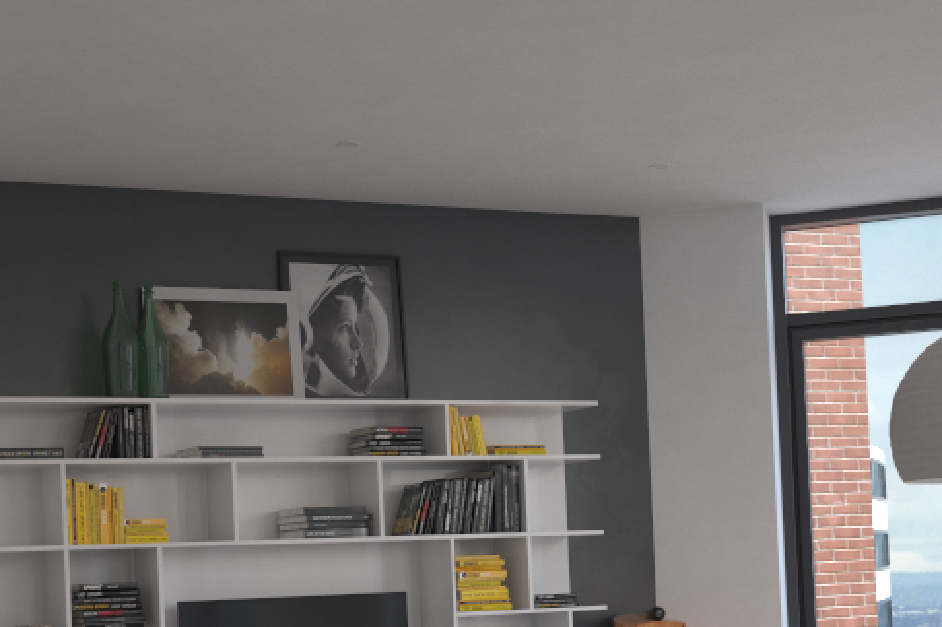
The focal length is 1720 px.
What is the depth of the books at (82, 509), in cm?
713.8
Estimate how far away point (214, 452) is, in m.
7.375
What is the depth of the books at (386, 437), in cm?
772.8
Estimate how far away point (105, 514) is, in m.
7.157
